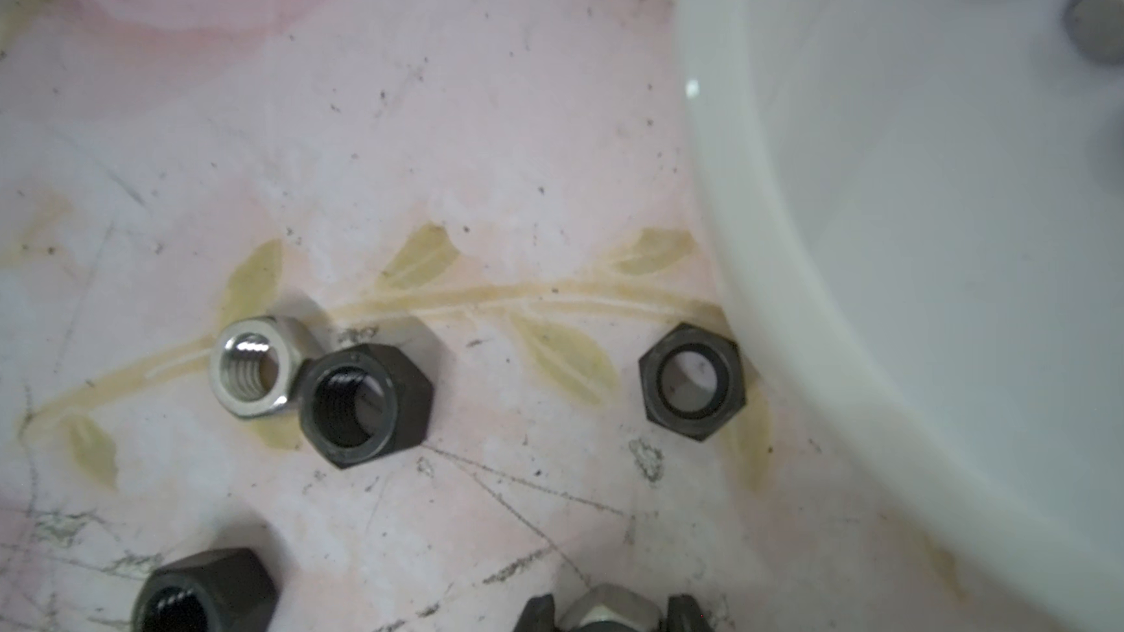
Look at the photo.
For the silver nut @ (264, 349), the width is 0.021 metres.
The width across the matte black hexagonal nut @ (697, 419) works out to 0.023 metres.
